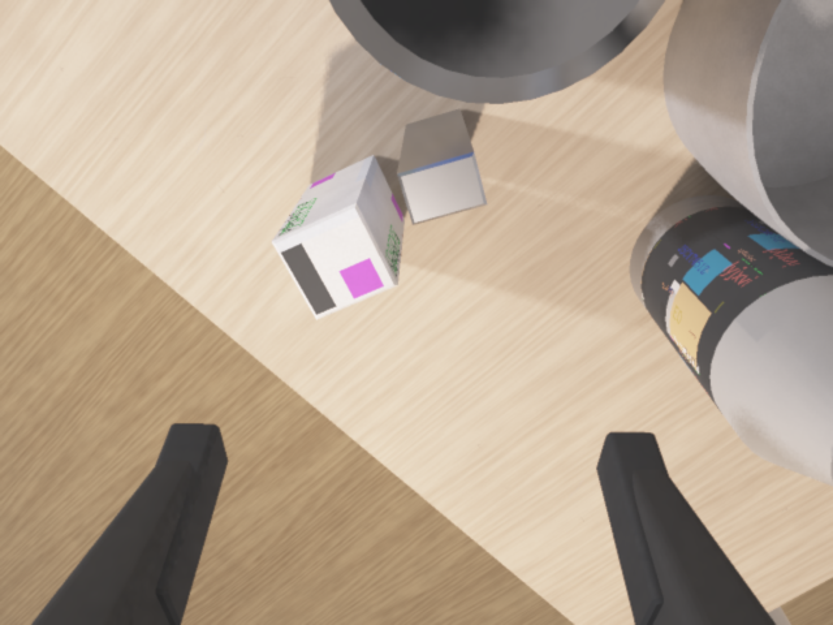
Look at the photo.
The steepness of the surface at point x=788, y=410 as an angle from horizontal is 65 degrees.
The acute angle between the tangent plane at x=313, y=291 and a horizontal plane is 1 degree.
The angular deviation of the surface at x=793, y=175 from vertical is 90 degrees.
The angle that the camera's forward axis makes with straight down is 25 degrees.
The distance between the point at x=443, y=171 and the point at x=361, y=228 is 3 cm.
